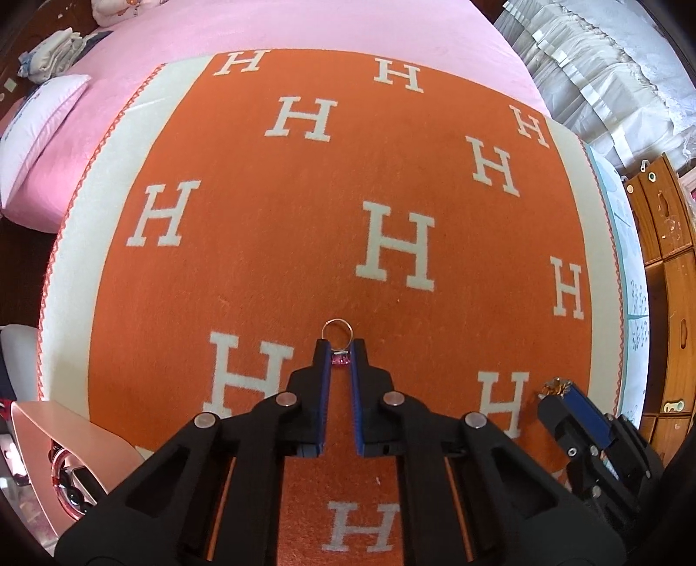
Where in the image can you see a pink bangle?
[65,483]

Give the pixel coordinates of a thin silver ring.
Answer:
[337, 332]

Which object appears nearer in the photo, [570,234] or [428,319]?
[428,319]

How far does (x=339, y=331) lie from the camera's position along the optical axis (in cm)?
13.1

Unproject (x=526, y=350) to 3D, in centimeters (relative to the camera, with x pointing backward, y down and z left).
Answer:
(-13.6, 4.8, -11.8)

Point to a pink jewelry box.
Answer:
(65, 440)

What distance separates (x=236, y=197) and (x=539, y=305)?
206 mm

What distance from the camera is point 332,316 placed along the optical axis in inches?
5.22

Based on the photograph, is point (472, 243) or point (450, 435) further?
point (472, 243)

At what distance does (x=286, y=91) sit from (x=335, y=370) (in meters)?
0.200

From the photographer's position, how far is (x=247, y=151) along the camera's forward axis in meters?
0.154

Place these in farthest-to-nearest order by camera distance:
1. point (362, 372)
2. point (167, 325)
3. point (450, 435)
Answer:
point (167, 325), point (362, 372), point (450, 435)

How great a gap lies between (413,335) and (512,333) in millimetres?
69

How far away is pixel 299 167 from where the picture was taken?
0.153 m

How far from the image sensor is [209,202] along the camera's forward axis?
0.143m

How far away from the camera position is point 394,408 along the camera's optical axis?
75 millimetres

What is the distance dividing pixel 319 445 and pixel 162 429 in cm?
10.9

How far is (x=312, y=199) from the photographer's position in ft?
0.485

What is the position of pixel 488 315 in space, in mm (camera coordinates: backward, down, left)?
(-140, 24, -87)

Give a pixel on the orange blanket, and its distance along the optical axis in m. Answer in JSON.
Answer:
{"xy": [305, 244], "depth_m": 0.141}

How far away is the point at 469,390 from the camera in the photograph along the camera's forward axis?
12.8 centimetres
